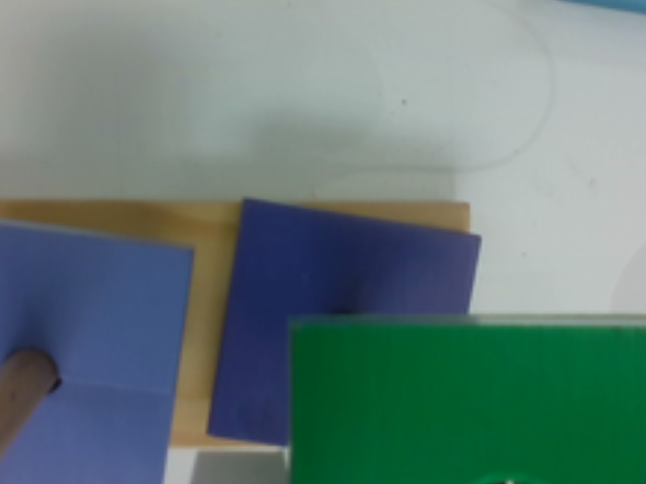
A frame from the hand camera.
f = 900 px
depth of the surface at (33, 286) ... 227 mm
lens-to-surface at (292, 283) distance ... 291 mm
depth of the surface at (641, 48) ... 334 mm
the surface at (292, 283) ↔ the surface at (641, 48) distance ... 155 mm
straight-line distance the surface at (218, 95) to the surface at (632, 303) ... 169 mm
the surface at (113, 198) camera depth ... 314 mm
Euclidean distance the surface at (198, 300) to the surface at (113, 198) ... 49 mm
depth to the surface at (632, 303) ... 339 mm
